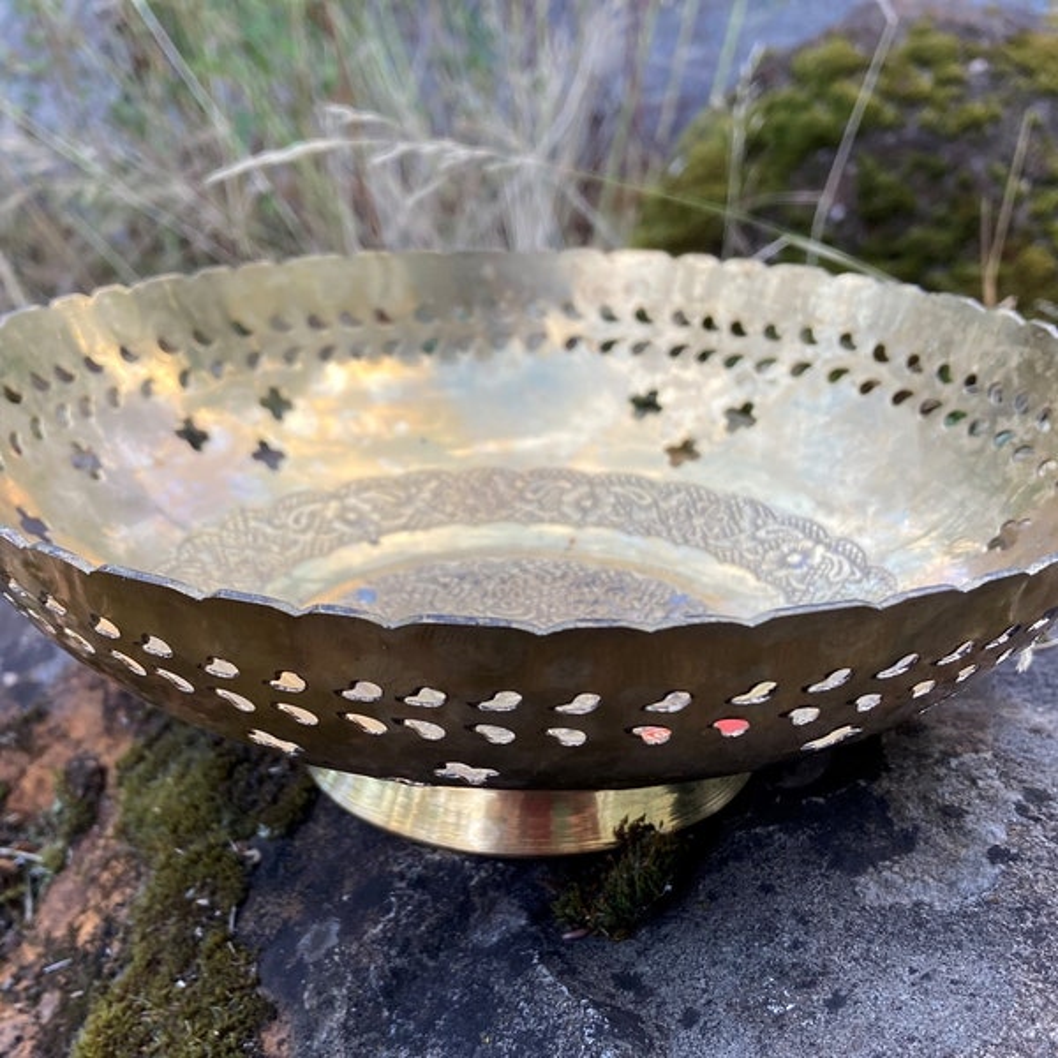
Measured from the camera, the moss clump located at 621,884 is 0.349 meters away.
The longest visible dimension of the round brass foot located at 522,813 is 0.089 meters.
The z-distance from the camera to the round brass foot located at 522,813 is 0.361 meters.
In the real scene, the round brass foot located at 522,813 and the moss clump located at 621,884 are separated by 0.027 meters, point to point.
